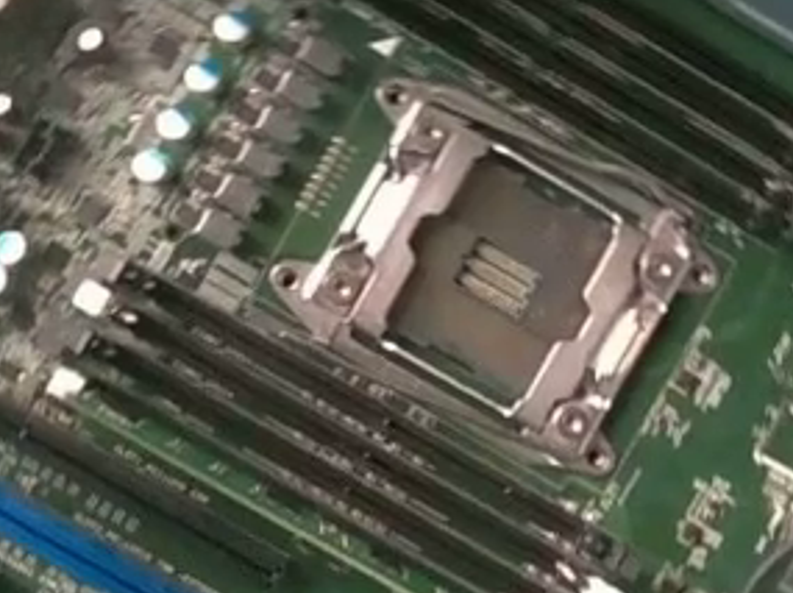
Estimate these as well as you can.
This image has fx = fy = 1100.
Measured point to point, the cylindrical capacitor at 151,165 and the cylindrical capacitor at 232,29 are 4 cm apart.
